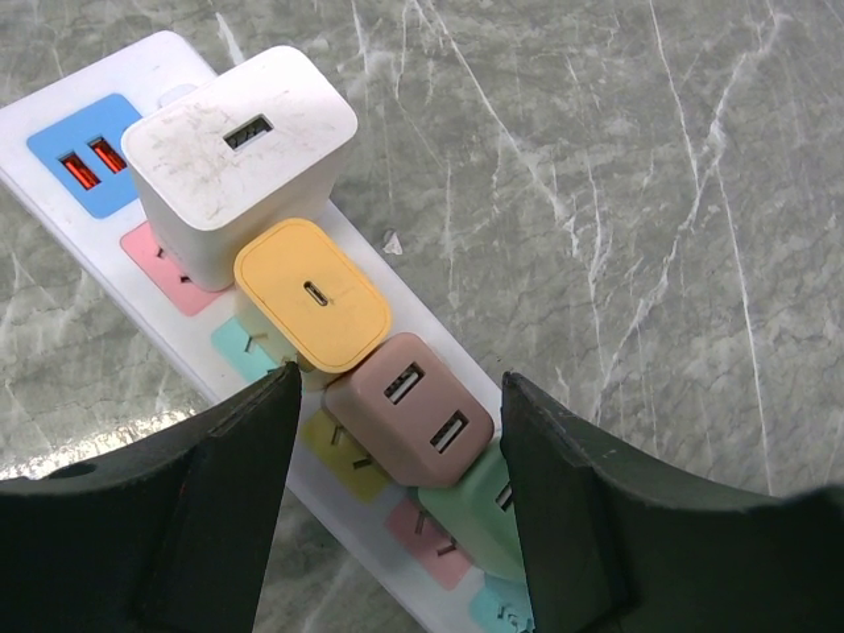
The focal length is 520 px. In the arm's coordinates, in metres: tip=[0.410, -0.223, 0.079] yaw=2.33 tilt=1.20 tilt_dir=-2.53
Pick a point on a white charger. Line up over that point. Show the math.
White charger: at (244, 154)
Where the gripper would land: (399, 381)
Gap right in the image ≈ -0.049 m
Gap up in the image ≈ 0.048 m
Image right, in the arm's axes = (cos(yaw), sin(yaw)) = (cos(2.33), sin(2.33)) = (-0.688, 0.725)
Image up, in the arm's axes = (-sin(yaw), cos(yaw)) = (-0.725, -0.688)
Move = gap right × image right + gap up × image up = -0.049 × (-0.688, 0.725) + 0.048 × (-0.725, -0.688) = (-0.001, -0.069) m
New position = tip + move = (0.410, -0.223) + (-0.001, -0.069) = (0.409, -0.292) m
Distance to move = √((-0.001)² + (-0.069)²) = 0.069 m
Lined up to begin with (within 0.02 m)? 0.069 ≥ 0.02, so no
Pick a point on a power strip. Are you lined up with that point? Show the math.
Power strip: at (367, 511)
Where the gripper would land: (399, 381)
Gap right in the image ≈ 0.002 m
Gap up in the image ≈ -0.038 m
Image right, in the arm's axes = (cos(yaw), sin(yaw)) = (cos(2.33), sin(2.33)) = (-0.688, 0.725)
Image up, in the arm's axes = (-sin(yaw), cos(yaw)) = (-0.725, -0.688)
Move = gap right × image right + gap up × image up = 0.002 × (-0.688, 0.725) + (-0.038) × (-0.725, -0.688) = (0.026, 0.028) m
New position = tip + move = (0.410, -0.223) + (0.026, 0.028) = (0.436, -0.195) m
Distance to move = √(0.026² + 0.028²) = 0.038 m
Lined up (within 0.02 m)? 0.038 ≥ 0.02, so no
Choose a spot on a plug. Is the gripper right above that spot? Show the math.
Plug: at (402, 402)
Where the gripper would land: (399, 381)
Gap right in the image ≈ -0.002 m
Gap up in the image ≈ -0.008 m
Image right, in the arm's axes = (cos(yaw), sin(yaw)) = (cos(2.33), sin(2.33)) = (-0.688, 0.725)
Image up, in the arm's axes = (-sin(yaw), cos(yaw)) = (-0.725, -0.688)
Move = gap right × image right + gap up × image up = -0.002 × (-0.688, 0.725) + (-0.008) × (-0.725, -0.688) = (0.007, 0.004) m
New position = tip + move = (0.410, -0.223) + (0.007, 0.004) = (0.417, -0.219) m
Distance to move = √(0.007² + 0.004²) = 0.008 m
Lined up (within 0.02 m)? 0.008 < 0.02, so yes
